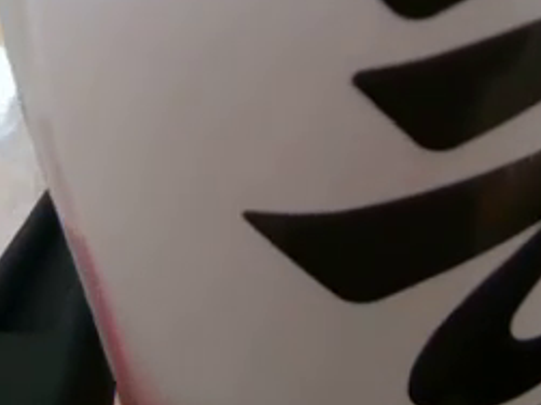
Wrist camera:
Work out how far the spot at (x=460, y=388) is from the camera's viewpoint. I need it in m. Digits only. 0.072
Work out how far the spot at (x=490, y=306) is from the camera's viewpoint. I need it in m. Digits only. 0.065
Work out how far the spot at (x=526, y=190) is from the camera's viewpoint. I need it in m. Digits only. 0.057
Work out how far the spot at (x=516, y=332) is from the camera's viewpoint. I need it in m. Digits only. 0.068
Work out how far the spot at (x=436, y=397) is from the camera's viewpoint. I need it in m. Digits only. 0.072
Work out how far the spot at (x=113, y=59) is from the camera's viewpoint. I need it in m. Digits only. 0.052
